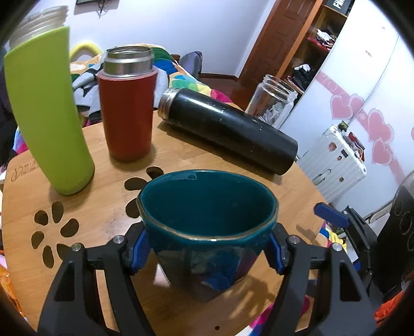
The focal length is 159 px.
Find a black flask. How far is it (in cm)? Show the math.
Pixel: (227, 132)
Endpoints: (219, 146), (237, 109)
Span in pixels = √((237 - 219)² + (146 - 109)²) = 41 px
Real span ≈ 5.8 cm
Distance from the camera = focal length · real span / span in pixels = 159 · 5.8 / 41 = 22.5 cm
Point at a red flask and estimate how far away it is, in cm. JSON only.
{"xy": [127, 108], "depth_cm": 12.8}
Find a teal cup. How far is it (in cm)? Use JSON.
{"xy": [207, 219], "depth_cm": 12.3}
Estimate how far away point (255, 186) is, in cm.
10.2
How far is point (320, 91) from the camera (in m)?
0.967
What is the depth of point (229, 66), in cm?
209.3
